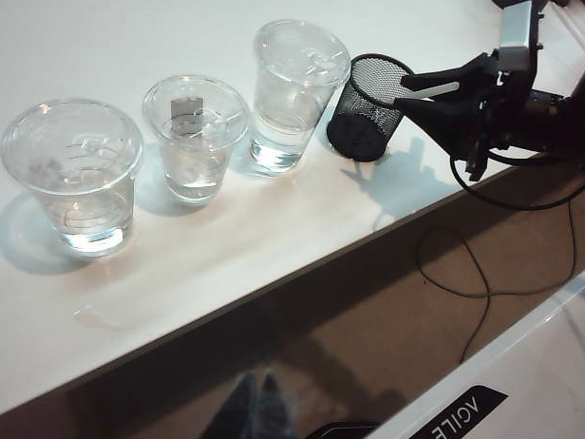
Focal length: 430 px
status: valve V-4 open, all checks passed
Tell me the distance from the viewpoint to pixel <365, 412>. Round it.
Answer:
About 1.15 m
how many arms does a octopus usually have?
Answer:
an octopus usually has eight arms.
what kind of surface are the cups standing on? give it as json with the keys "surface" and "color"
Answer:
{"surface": "table", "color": "white"}
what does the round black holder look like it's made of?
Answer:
metal mesh
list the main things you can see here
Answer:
clear cups, black mesh holder, robot arm, cable, table
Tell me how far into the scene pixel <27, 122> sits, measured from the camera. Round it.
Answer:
About 0.33 m
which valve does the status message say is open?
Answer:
V-4
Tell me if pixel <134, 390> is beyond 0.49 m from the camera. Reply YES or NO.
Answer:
YES
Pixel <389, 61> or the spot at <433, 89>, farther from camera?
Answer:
Pixel <389, 61>
